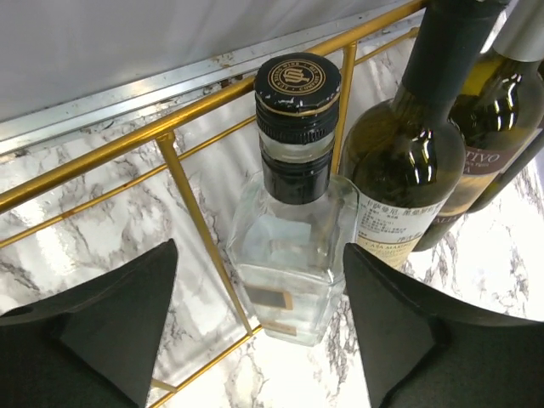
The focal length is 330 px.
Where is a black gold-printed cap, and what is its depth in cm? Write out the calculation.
Pixel: (297, 84)
Edges: (297, 53), (297, 144)
Size in the image = 144 − 53 = 91 px
Real size ≈ 3.0 cm
Distance from the camera = focal length × real size / size in the image = 330 × 3.0 / 91 = 10.9 cm
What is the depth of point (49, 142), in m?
0.28
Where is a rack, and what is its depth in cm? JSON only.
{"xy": [159, 131], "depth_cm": 10.8}
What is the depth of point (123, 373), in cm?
9.6
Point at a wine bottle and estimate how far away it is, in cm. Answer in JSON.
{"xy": [497, 110], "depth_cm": 21.3}
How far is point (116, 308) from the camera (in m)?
0.09
